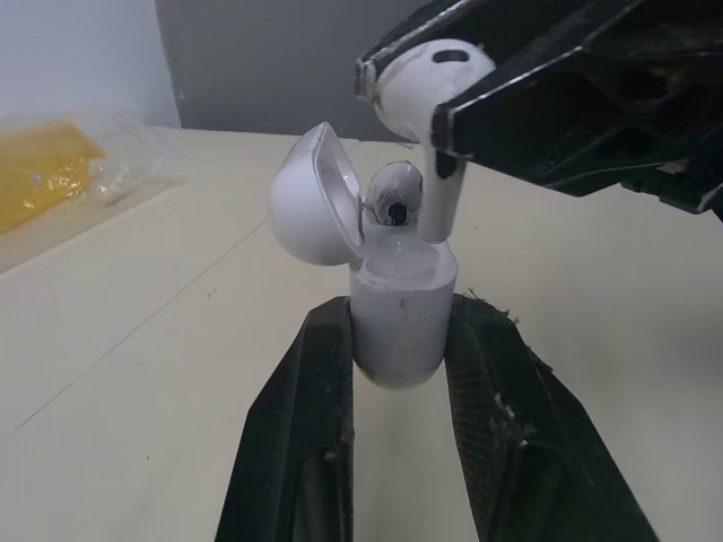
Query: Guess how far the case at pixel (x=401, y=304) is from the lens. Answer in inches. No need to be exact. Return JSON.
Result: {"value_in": 3}
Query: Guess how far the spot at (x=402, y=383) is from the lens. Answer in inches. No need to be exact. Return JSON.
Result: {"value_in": 3}
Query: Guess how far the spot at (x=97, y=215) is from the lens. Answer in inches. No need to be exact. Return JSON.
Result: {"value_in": 16}
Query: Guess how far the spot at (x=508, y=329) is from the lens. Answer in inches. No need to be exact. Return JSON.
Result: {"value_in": 3}
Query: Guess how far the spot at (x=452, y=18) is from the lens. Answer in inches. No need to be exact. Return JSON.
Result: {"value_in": 3}
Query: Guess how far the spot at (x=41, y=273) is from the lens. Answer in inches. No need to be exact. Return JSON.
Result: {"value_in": 13}
